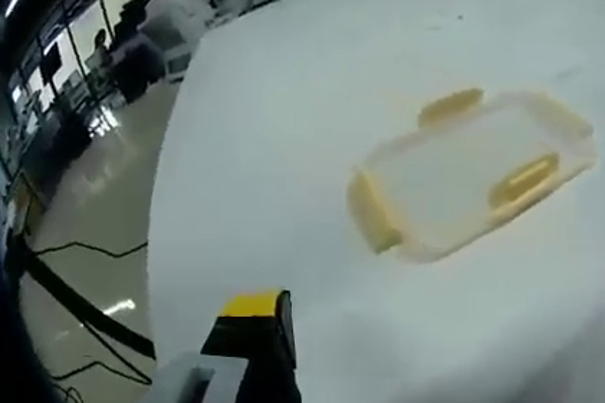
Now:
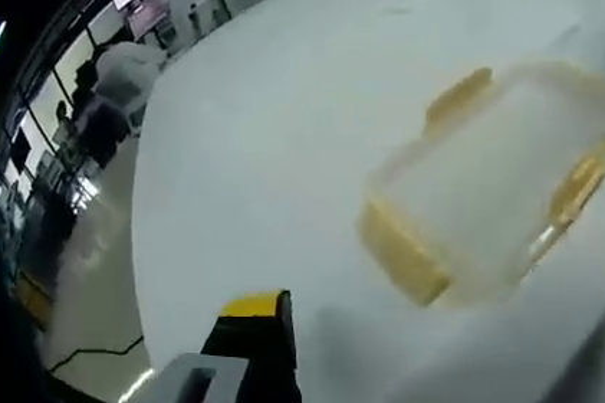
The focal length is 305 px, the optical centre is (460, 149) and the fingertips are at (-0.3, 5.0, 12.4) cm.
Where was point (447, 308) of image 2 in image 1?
[397, 260]
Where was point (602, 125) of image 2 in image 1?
[559, 150]
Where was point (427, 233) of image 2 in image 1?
[395, 203]
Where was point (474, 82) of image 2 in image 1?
[464, 99]
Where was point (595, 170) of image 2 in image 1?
[538, 183]
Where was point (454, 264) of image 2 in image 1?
[409, 228]
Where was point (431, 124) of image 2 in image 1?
[420, 126]
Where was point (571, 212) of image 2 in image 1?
[507, 210]
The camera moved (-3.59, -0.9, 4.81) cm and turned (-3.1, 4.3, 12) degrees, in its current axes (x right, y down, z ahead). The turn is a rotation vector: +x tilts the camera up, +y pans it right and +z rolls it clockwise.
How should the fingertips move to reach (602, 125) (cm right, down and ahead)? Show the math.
Match in image 1: (559, 150)
Lens distortion: too large to triangulate
Depth by eye ≈ 20.3 cm
Right of the camera ≈ 10.3 cm
Down from the camera ≈ -1.7 cm
From the fingertips = (right, down, depth) - fingertips = (10.3, -1.7, 20.3) - (-0.3, 5.0, 12.4) = (10.6, -6.7, 7.9) cm
Between the fingers? no
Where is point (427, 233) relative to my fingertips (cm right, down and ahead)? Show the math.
Match in image 1: (395, 203)
Lens distortion: small
With the camera's turn undone = (395, 203) rotated by (3.1, -4.3, -12) degrees = (383, 202)
Disparity in x = 383 - 427 = -44 px
Pixels from centre = 383 - 460 = -77 px
Depth = (focal length × move right - pixels from centre × move ahead) / disparity = (305 × (-3.59) - (-77) × 4.81) / (-44) = (-1094.95 - (-370.37)) / (-44) = -724.58 / (-44) = 16.5 cm
Right of the camera ≈ -1.9 cm
Down from the camera ≈ 4.7 cm
From the fingertips = (right, down, depth) - fingertips = (-1.9, 4.7, 16.5) - (-0.3, 5.0, 12.4) = (-1.6, -0.3, 4.1) cm
Between the fingers? no
